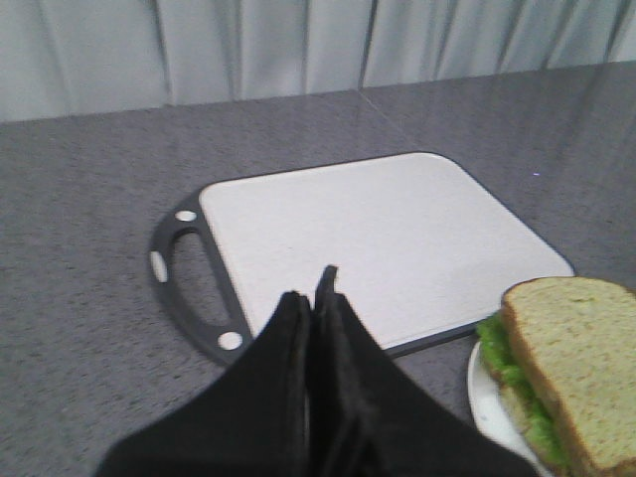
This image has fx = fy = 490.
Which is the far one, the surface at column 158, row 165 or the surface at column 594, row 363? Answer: The surface at column 158, row 165
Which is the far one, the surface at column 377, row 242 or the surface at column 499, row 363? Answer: The surface at column 377, row 242
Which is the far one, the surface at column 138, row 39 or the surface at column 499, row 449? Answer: The surface at column 138, row 39
